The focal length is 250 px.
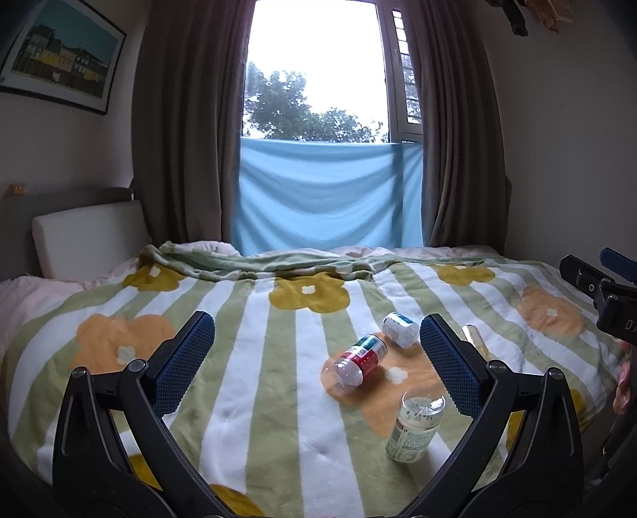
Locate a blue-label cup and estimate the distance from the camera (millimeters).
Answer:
[400,328], 483 millimeters

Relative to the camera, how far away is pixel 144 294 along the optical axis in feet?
1.855

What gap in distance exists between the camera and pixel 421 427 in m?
0.208

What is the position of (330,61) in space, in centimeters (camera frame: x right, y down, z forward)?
(7.1, -109.1, 116.3)

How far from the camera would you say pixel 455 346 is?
0.080 metres

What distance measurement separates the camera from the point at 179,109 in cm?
91.8

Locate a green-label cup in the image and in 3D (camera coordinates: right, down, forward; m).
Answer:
[416, 428], at (0.114, 0.214, 0.210)

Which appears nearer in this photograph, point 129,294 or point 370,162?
point 129,294

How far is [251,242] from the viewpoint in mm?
1305

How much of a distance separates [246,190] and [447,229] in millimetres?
1100

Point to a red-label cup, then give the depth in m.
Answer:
(358, 360), 0.378 m

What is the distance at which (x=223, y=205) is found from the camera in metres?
1.115

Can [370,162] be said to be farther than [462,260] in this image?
Yes

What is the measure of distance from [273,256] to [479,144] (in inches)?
50.91

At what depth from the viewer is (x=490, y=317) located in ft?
1.747

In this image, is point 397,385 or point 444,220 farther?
point 444,220

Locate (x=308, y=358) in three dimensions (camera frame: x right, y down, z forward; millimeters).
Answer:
(-21, 231, 466)

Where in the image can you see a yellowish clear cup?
(473, 339)

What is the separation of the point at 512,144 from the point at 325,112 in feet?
3.698

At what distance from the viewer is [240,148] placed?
1.100 metres

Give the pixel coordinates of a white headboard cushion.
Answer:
(87,235)

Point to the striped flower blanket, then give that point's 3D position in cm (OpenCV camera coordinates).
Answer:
(278,378), at (-7.5, 24.6, 40.5)

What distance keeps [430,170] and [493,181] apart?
43.8 cm
